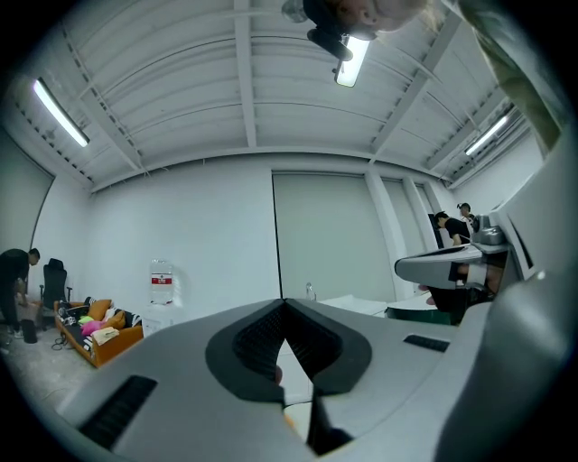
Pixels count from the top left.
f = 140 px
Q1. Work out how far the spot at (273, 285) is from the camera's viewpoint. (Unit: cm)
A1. 124.8 centimetres.

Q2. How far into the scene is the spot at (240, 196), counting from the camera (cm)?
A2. 148.8 centimetres.

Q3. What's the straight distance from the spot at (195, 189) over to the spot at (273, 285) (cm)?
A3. 143.6 centimetres.

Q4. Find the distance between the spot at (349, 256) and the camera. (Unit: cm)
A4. 155.9 centimetres.

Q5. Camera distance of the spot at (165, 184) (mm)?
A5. 1399 millimetres.

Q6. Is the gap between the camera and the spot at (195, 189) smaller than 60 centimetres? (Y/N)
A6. N.

